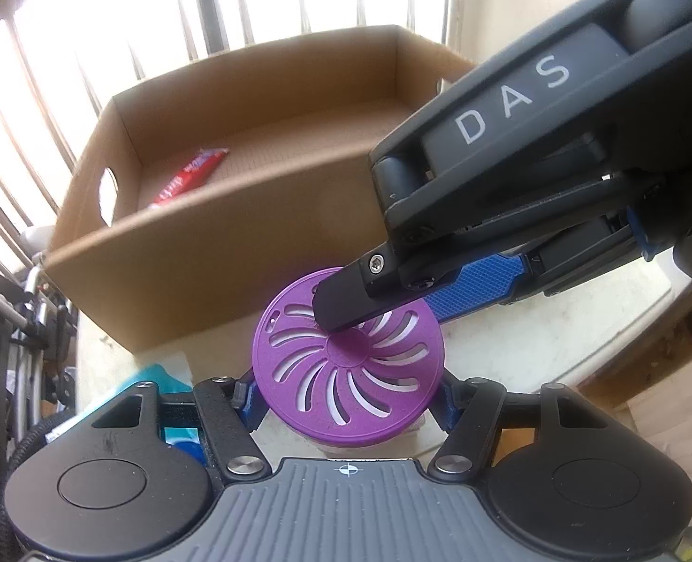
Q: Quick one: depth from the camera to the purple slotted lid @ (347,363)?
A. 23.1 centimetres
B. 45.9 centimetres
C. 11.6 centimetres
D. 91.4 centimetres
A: C. 11.6 centimetres
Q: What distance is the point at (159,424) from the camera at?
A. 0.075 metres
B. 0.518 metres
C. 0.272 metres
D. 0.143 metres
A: A. 0.075 metres
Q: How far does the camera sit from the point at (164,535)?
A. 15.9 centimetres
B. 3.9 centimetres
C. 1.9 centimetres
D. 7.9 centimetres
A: B. 3.9 centimetres
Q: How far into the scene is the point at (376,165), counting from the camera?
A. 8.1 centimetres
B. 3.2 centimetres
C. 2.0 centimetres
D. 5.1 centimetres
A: A. 8.1 centimetres
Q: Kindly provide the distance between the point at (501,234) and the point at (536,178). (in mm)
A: 15 millimetres
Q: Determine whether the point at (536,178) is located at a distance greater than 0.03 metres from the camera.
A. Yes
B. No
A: A. Yes
